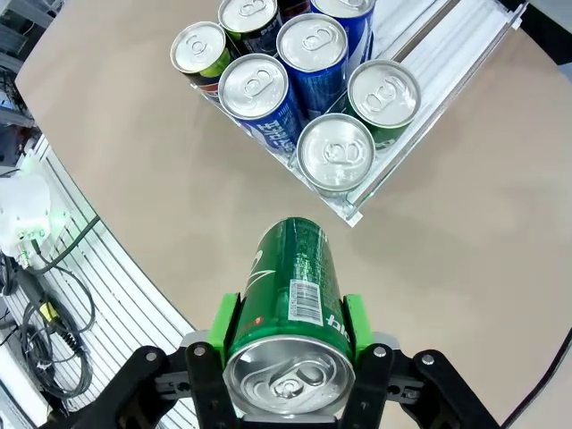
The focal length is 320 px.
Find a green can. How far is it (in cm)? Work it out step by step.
Position in the image: (294, 296)
Edge pixels: (238, 319), (343, 312)
Span in pixels = sqrt((343 - 238)^2 + (319 - 312)^2) = 105 px
Actual span ≈ 4.0 cm
Distance = focal length * actual span / span in pixels = 320 * 4.0 / 105 = 12.2 cm
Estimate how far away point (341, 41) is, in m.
0.205
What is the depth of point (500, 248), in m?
0.315
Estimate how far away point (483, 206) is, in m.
0.317
